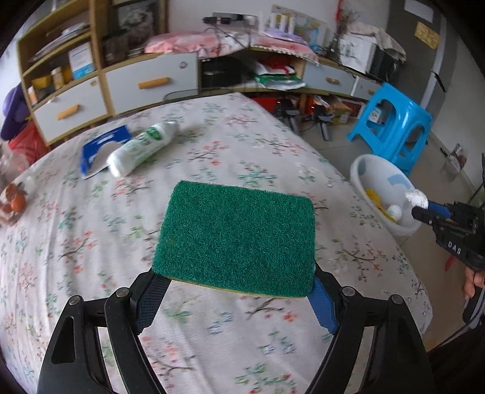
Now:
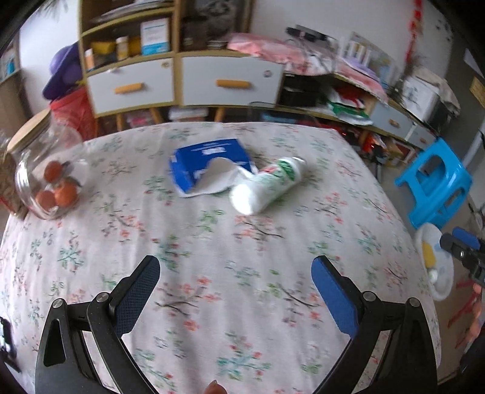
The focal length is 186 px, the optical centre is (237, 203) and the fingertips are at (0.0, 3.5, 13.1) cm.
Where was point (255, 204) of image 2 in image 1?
[120, 166]
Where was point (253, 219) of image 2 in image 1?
[128, 180]
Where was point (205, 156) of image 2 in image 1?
[99, 144]
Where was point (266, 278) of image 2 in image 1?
[130, 223]
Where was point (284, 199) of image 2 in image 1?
[157, 158]
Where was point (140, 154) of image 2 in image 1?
[64, 159]
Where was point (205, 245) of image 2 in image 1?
[92, 208]
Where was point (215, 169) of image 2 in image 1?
[104, 152]
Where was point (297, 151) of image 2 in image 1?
[184, 119]
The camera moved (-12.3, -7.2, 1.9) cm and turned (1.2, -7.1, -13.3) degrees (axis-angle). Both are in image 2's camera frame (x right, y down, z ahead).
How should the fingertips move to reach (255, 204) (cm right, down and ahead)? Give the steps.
In image 1: (120, 166)
Lens distortion: too large to triangulate
Depth by eye ≈ 18.8 cm
Right of the camera = (x - centre x) · depth / focal length = (255 - 237) · 18.8 / 186 = 1.8 cm
Down from the camera = (y - centre y) · depth / focal length = (204 - 203) · 18.8 / 186 = 0.1 cm
Offset = (right, down, depth) - fingertips = (1.8, 0.1, 18.8) - (0.0, 3.5, 13.1) = (1.8, -3.4, 5.7) cm
If I closed now, would that point be between the fingertips? no
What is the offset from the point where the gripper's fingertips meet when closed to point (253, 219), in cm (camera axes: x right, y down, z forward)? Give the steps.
In image 1: (128, 180)
Lens distortion: too large to triangulate
Depth by eye ≈ 20.9 cm
Right of the camera = (x - centre x) · depth / focal length = (253 - 237) · 20.9 / 186 = 1.8 cm
Down from the camera = (y - centre y) · depth / focal length = (219 - 203) · 20.9 / 186 = 1.8 cm
Offset = (right, down, depth) - fingertips = (1.8, 1.8, 20.9) - (0.0, 3.5, 13.1) = (1.8, -1.7, 7.8) cm
If I closed now, would that point be between the fingertips? no
